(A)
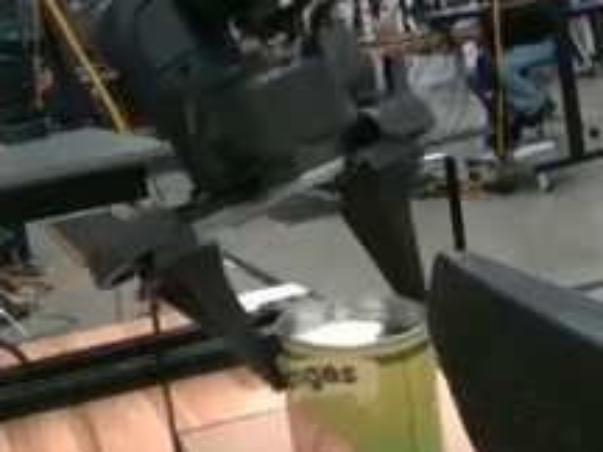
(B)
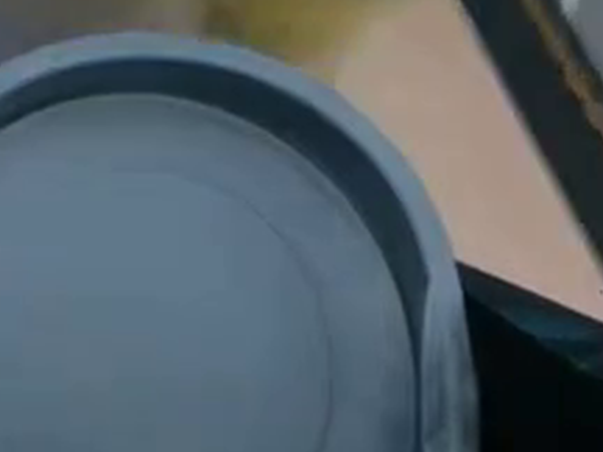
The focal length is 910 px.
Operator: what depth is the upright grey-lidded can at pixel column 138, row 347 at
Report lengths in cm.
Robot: ~9.3 centimetres
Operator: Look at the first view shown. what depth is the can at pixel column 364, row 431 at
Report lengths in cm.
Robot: ~41.9 centimetres
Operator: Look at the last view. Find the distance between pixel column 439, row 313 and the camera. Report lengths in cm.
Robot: ~9.9 centimetres
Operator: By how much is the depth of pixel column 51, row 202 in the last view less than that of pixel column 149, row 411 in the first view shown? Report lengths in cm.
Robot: 61.4 centimetres
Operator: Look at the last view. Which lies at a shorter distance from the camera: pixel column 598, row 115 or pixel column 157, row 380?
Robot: pixel column 157, row 380
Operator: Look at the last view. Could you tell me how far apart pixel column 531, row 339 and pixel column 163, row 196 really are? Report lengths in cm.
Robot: ~3.8 centimetres
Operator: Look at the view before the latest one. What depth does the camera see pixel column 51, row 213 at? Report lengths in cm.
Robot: ~106.7 centimetres
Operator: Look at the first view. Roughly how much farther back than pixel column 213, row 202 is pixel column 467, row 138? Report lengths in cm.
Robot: ~448.5 centimetres
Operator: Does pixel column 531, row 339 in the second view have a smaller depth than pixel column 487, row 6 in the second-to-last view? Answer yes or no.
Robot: yes
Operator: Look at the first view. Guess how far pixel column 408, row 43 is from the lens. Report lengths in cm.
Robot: ~475.6 centimetres
